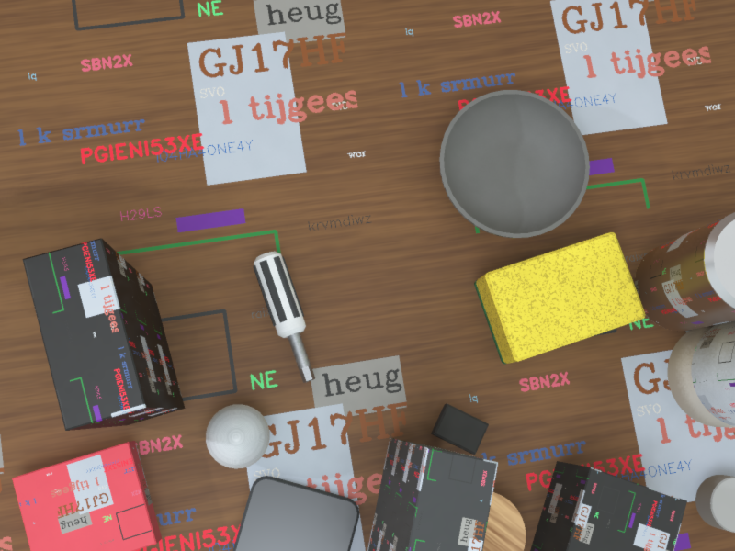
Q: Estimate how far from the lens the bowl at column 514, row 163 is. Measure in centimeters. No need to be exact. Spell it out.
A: Sixty-seven centimetres
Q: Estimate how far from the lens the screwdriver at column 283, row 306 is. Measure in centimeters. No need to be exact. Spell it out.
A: Sixty-two centimetres
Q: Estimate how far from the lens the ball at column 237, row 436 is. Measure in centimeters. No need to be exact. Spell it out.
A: Fifty-nine centimetres
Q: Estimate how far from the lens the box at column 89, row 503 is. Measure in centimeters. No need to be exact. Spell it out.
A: Fifty-nine centimetres
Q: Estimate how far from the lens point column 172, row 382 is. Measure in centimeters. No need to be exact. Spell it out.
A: Sixty centimetres
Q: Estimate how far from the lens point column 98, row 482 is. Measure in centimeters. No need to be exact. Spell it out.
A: Fifty-nine centimetres
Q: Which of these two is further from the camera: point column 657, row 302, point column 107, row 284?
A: Point column 657, row 302
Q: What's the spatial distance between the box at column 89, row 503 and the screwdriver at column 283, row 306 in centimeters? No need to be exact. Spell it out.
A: Eighteen centimetres
